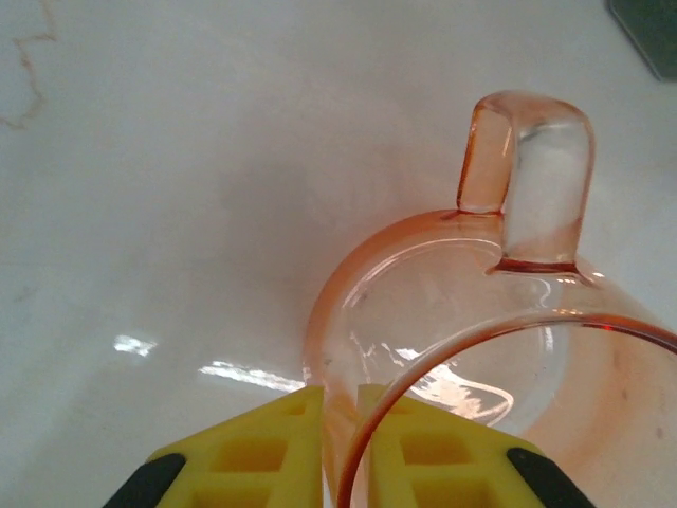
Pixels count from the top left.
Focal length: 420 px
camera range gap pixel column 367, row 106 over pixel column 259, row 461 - 7 centimeters
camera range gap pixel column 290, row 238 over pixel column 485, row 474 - 9 centimeters
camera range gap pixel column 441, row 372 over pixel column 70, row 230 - 3 centimeters
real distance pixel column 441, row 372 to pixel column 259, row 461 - 11 centimeters
